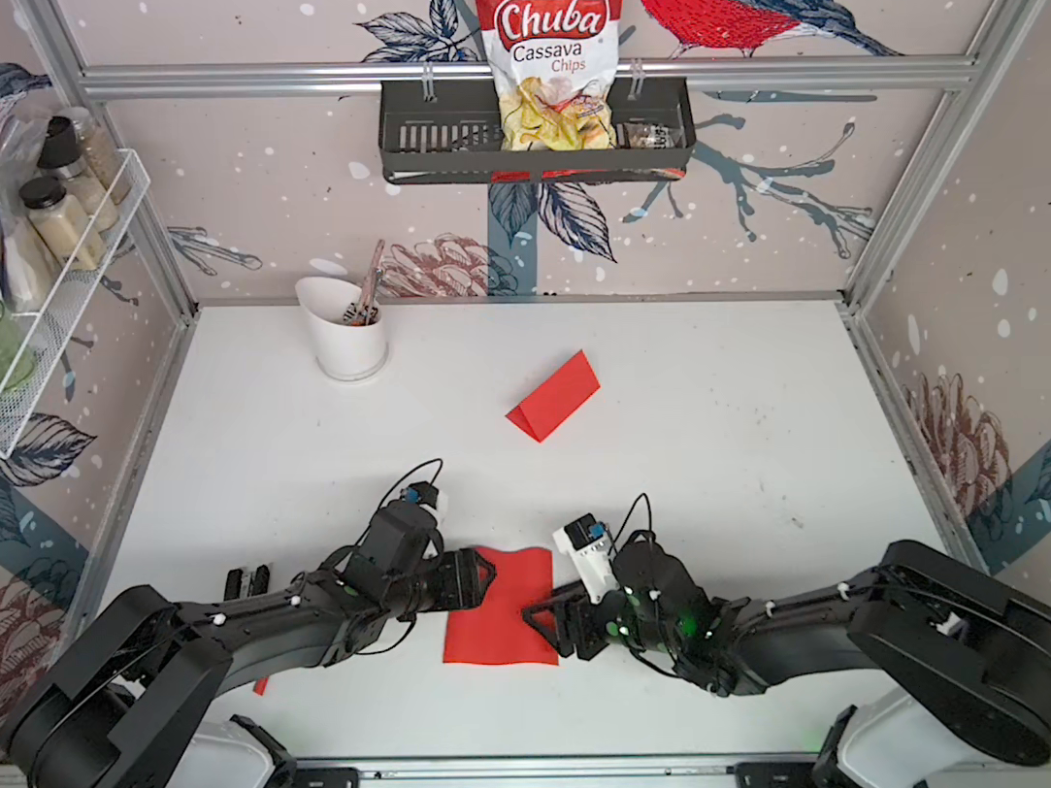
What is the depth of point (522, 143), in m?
0.88
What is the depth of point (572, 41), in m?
0.83
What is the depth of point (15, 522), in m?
0.85
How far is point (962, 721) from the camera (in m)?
0.47
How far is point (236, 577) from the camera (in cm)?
89.4
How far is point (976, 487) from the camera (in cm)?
99.3
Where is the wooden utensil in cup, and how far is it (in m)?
(365, 311), 1.111 m
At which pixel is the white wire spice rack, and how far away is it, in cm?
(61, 192), 77.1 cm
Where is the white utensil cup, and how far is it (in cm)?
(343, 350), 109.1 cm
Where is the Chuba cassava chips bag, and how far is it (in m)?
(551, 22), 0.815 m
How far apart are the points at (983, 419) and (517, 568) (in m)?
0.68
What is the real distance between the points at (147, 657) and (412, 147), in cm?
68.1
